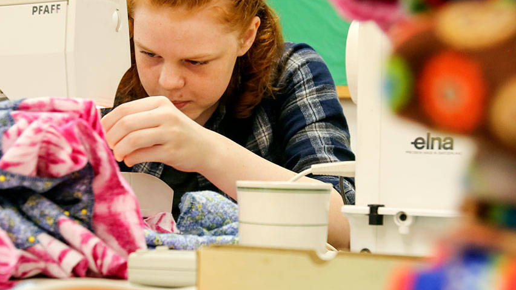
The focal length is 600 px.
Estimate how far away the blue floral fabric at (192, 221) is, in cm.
65.8
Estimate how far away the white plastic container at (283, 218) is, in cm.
48.5
